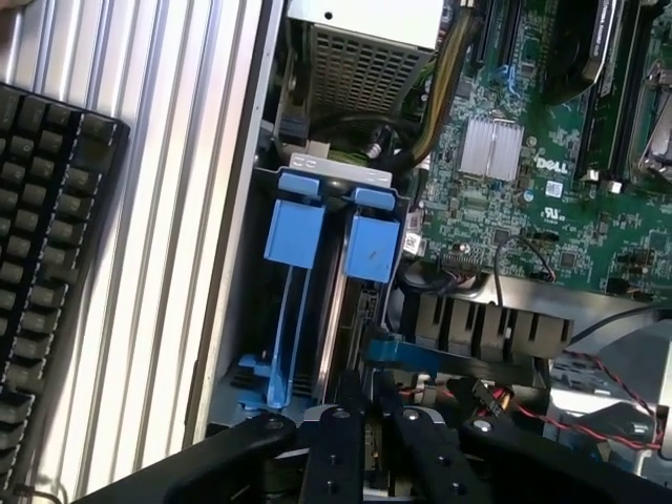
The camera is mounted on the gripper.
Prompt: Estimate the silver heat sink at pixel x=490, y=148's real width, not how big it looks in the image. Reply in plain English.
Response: Side to side, the width of the silver heat sink at pixel x=490, y=148 is about 4.5 cm.

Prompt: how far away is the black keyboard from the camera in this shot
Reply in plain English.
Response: Looking through the camera, the black keyboard is about 28.6 cm away.

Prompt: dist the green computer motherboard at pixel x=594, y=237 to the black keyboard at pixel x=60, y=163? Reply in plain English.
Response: Between the green computer motherboard at pixel x=594, y=237 and the black keyboard at pixel x=60, y=163, the distance is 40.8 cm.

